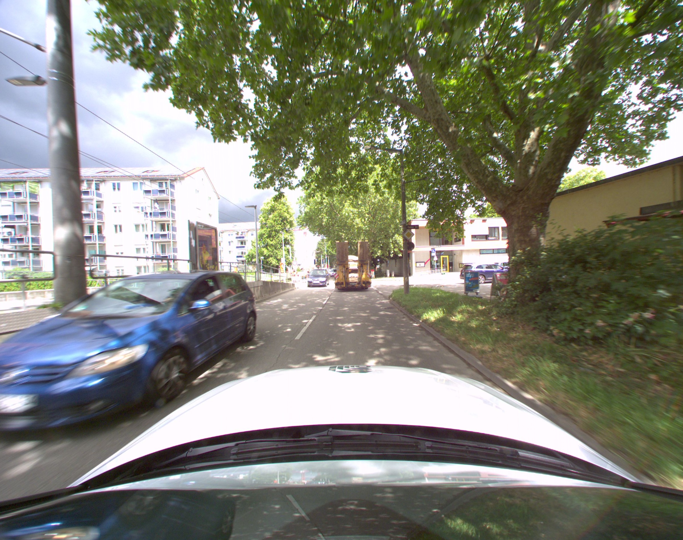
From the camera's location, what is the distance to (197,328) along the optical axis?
3.63 m

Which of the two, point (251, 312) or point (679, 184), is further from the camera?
point (679, 184)

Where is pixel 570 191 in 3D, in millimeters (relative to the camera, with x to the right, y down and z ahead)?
(8951, -3044, 10207)

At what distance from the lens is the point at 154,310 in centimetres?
372

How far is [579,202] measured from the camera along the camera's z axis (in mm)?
10070

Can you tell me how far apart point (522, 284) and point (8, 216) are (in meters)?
52.1

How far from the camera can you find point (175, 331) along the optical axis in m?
3.45

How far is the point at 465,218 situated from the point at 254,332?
43.2 ft

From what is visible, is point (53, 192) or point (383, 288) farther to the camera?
point (383, 288)

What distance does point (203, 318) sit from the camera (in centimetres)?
387

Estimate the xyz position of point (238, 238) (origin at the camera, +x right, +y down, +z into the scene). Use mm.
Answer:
(-31366, -8578, 74435)

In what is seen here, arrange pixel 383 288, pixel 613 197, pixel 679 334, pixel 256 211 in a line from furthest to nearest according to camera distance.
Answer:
pixel 383 288 → pixel 256 211 → pixel 613 197 → pixel 679 334

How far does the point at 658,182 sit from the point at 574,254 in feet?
24.4

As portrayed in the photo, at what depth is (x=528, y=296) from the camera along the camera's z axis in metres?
5.38

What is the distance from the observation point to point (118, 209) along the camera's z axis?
112 ft

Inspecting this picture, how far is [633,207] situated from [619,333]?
7993 millimetres

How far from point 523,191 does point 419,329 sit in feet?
13.7

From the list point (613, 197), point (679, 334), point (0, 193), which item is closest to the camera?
point (679, 334)

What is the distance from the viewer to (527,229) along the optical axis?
615cm

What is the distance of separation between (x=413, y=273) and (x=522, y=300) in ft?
112

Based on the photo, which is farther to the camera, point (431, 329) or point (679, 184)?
point (679, 184)

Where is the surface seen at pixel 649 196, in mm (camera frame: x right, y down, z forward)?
(9542, -2228, 8055)

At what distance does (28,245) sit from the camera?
3151 cm
